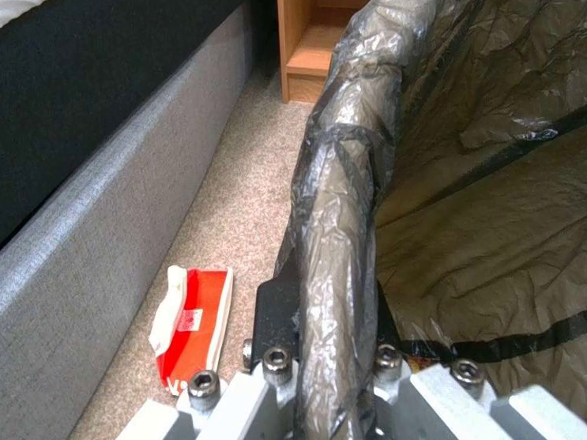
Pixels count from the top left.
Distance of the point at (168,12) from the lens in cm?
57.6 cm
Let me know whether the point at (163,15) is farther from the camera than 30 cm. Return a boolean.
True
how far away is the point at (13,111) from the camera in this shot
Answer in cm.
39.5 cm
